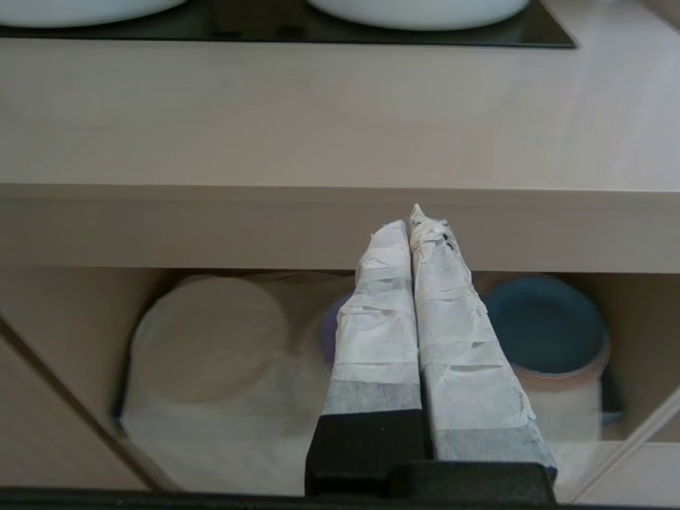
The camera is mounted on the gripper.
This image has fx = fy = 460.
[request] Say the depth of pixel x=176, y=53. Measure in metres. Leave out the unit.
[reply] 0.506
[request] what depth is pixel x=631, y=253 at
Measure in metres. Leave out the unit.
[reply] 0.380
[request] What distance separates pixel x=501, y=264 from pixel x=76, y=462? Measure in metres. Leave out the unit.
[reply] 0.719
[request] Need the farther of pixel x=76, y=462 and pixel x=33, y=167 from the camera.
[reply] pixel x=76, y=462
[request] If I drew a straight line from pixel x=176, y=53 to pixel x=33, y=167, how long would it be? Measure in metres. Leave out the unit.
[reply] 0.214
